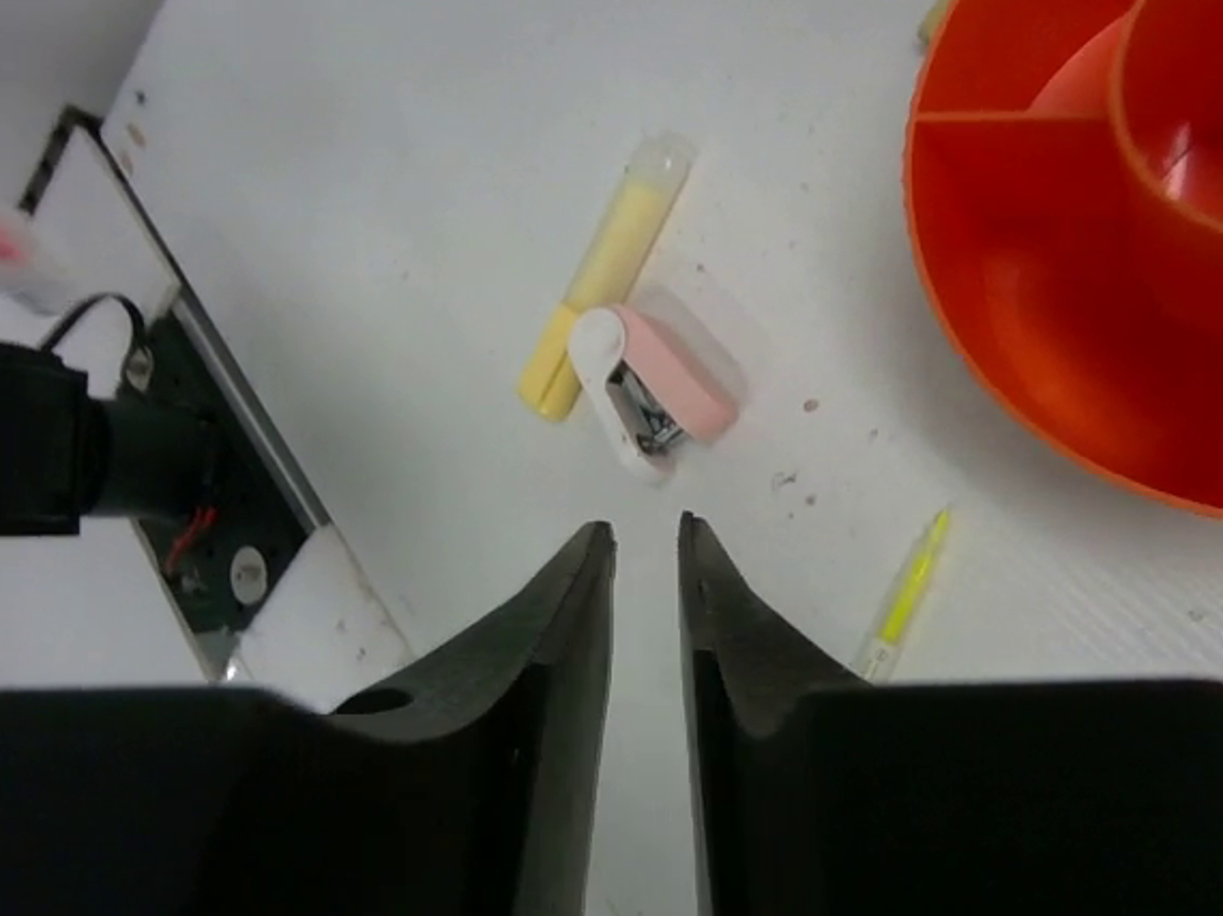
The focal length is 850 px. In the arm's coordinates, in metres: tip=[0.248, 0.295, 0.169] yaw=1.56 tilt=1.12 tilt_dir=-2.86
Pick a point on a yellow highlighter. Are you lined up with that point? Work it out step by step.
Yellow highlighter: at (659, 166)
Going straight down, the gripper lands at: (895, 550)
Error right in the picture: about -0.077 m
Error up in the picture: about 0.145 m
Picture right, in the arm's axes = (cos(yaw), sin(yaw)) = (cos(1.56), sin(1.56)) = (0.011, 1.000)
Picture up, in the arm's axes = (-sin(yaw), cos(yaw)) = (-1.000, 0.011)
Move = error right * picture right + error up * picture up = -0.077 * (0.011, 1.000) + 0.145 * (-1.000, 0.011) = (-0.146, -0.075) m
Goal = tip + move = (0.248, 0.295) + (-0.146, -0.075) = (0.102, 0.220) m
Length of the move = sqrt((-0.146)^2 + (-0.075)^2) = 0.164 m
Lined up (within 0.02 m)? 0.164 >= 0.02, so no
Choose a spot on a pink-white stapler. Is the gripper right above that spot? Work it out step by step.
Pink-white stapler: at (655, 395)
Going straight down, the gripper lands at: (895, 550)
Error right in the picture: about -0.075 m
Error up in the picture: about 0.055 m
Picture right, in the arm's axes = (cos(yaw), sin(yaw)) = (cos(1.56), sin(1.56)) = (0.011, 1.000)
Picture up, in the arm's axes = (-sin(yaw), cos(yaw)) = (-1.000, 0.011)
Move = error right * picture right + error up * picture up = -0.075 * (0.011, 1.000) + 0.055 * (-1.000, 0.011) = (-0.056, -0.074) m
Goal = tip + move = (0.248, 0.295) + (-0.056, -0.074) = (0.192, 0.221) m
Length of the move = sqrt((-0.056)^2 + (-0.074)^2) = 0.093 m
Lined up (within 0.02 m)? 0.093 >= 0.02, so no
